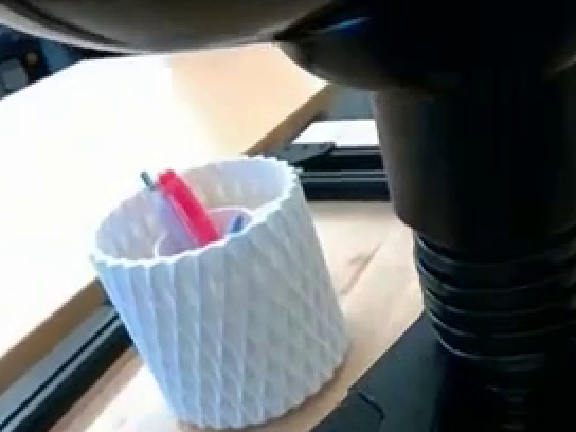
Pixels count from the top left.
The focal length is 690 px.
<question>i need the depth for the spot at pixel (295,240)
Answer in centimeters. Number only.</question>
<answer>37.8</answer>
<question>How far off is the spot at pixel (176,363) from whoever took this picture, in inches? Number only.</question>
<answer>15.3</answer>
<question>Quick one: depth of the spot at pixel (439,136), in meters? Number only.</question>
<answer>0.070</answer>
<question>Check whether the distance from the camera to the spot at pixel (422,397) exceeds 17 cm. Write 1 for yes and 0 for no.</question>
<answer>0</answer>
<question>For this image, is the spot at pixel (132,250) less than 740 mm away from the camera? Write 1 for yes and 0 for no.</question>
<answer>1</answer>
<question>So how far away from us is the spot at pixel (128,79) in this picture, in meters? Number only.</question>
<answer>1.279</answer>
